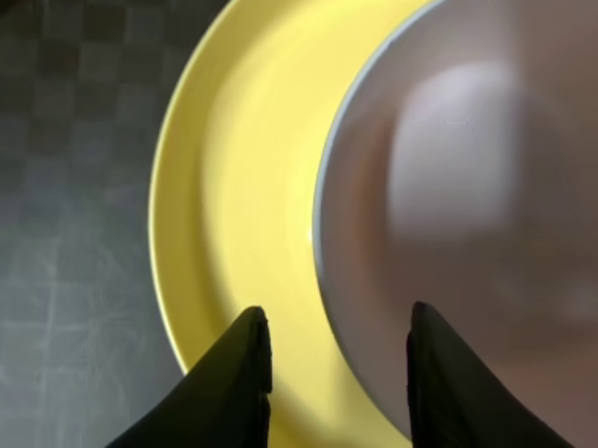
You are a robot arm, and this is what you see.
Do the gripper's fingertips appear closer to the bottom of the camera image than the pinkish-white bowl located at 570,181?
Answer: Yes.
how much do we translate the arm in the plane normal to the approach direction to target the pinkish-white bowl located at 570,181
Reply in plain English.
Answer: The offset is 6.0 cm right and 1.4 cm up.
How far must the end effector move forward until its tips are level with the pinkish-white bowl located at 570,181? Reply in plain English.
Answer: Around 4.3 cm forward.
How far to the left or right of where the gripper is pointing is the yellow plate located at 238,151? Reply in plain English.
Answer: Looks like 2.7 cm left.
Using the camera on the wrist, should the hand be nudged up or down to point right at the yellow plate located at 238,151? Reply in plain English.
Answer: Up, in the image.
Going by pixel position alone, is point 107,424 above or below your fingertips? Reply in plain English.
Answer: In the picture, point 107,424 is below the fingertips.
